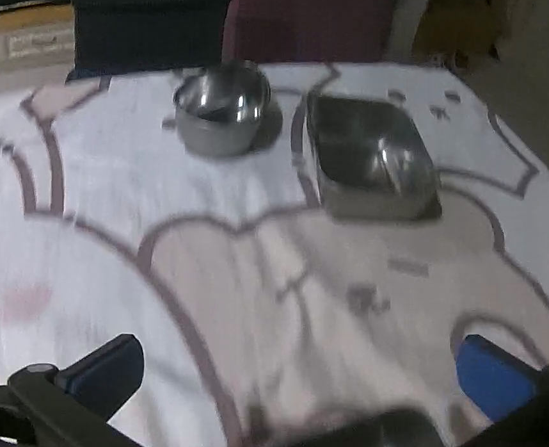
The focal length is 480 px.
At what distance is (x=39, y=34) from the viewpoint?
66.94 inches

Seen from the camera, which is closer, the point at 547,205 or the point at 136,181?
the point at 136,181

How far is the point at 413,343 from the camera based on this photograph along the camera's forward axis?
0.32 meters

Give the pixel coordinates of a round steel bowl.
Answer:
(223, 109)

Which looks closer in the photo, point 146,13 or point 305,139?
point 305,139

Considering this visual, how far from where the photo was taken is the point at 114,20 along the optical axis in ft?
3.26

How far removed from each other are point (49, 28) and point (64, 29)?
0.07m

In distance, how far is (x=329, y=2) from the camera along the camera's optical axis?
181.6cm

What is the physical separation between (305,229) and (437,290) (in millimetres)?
116

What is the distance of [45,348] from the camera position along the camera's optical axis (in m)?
0.28

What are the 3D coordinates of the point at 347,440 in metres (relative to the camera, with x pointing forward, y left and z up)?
(0.264, -0.043, -0.130)

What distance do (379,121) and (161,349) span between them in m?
0.30

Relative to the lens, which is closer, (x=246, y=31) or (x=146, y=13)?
(x=146, y=13)

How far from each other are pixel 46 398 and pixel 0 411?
1.3 centimetres

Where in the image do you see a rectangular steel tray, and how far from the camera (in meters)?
(368, 158), 0.456 meters

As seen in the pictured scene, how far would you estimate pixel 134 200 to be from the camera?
37.7cm

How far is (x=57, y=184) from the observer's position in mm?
376

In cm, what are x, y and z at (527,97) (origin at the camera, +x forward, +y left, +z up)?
(233.9, -140.6, 71.4)

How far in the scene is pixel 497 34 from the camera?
8.345 feet
